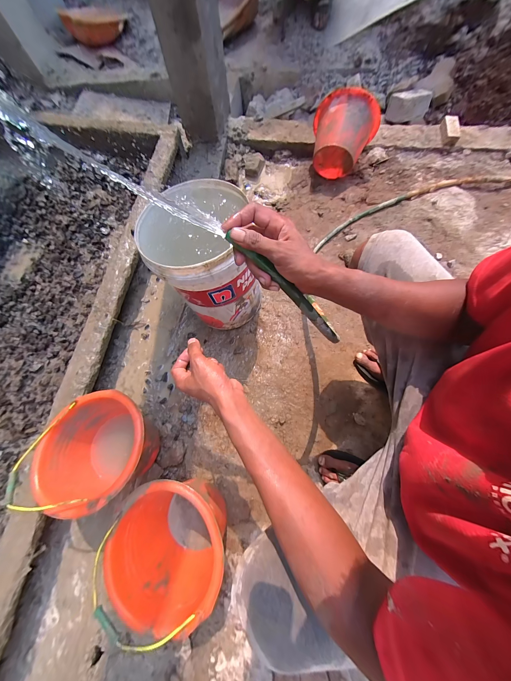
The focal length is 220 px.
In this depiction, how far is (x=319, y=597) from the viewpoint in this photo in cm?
21.1

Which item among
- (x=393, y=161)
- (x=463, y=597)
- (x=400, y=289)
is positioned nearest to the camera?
(x=463, y=597)

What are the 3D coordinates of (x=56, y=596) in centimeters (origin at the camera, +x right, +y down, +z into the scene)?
(-58.0, 74.7, 65.3)

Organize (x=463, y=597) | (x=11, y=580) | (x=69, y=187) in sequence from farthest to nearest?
1. (x=69, y=187)
2. (x=11, y=580)
3. (x=463, y=597)

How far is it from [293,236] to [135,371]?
2.477ft

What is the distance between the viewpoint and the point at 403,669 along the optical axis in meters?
0.158

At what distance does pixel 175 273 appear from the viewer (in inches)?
20.64

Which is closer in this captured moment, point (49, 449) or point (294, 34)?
point (49, 449)

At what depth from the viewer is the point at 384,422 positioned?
2.080 ft

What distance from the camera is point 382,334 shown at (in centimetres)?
42.6

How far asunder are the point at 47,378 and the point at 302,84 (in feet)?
6.774

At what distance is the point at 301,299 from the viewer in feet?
1.083

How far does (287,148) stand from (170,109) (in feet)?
2.824

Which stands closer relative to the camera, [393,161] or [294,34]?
[393,161]

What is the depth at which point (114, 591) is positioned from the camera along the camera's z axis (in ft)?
1.642

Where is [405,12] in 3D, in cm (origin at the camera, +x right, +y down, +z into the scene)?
(91.4, -200.2, 136.7)

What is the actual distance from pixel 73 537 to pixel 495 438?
1.047 metres

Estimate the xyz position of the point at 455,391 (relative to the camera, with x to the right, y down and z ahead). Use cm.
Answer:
(24.4, 6.3, 27.3)

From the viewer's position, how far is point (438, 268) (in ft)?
1.240

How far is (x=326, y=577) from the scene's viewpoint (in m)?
0.215

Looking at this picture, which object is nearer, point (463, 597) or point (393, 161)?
point (463, 597)

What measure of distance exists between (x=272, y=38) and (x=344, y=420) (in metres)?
2.158

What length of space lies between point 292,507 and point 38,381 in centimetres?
95.3
